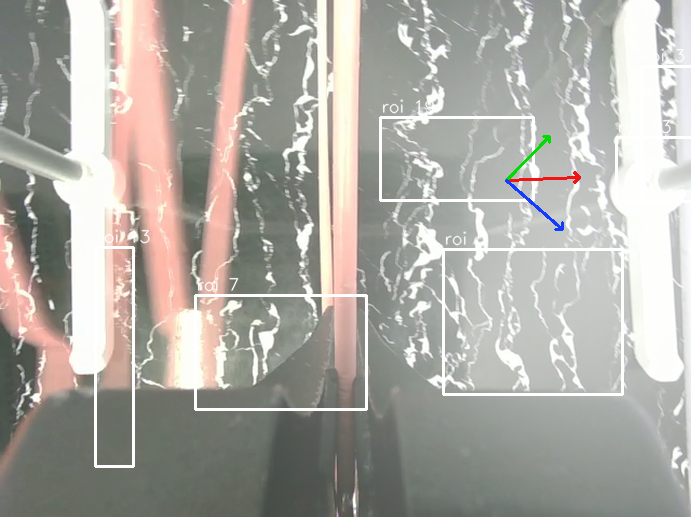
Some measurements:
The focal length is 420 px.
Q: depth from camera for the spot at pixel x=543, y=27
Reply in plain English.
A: The distance between the lens and the spot at pixel x=543, y=27 is 43 cm.
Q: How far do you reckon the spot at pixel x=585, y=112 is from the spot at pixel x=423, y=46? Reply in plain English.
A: The direct distance between the spot at pixel x=585, y=112 and the spot at pixel x=423, y=46 works out to 18 cm.
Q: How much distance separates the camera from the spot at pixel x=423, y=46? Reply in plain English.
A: Along the camera's viewing axis, the spot at pixel x=423, y=46 is 43 cm out.
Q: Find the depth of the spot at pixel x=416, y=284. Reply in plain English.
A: Measured from the camera, the spot at pixel x=416, y=284 is 42 cm away.
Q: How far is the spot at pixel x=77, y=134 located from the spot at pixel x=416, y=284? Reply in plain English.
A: Measured in 3D, the distance from the spot at pixel x=77, y=134 to the spot at pixel x=416, y=284 is 36 cm.
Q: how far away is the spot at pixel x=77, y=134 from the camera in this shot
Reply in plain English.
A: Measured from the camera, the spot at pixel x=77, y=134 is 40 cm away.
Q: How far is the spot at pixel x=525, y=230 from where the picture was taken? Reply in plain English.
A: The spot at pixel x=525, y=230 lies at roughly 43 cm from the camera.
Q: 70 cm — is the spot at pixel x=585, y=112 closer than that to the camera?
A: Yes.
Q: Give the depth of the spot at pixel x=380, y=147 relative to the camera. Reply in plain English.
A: The camera is separated from the spot at pixel x=380, y=147 by 43 cm.
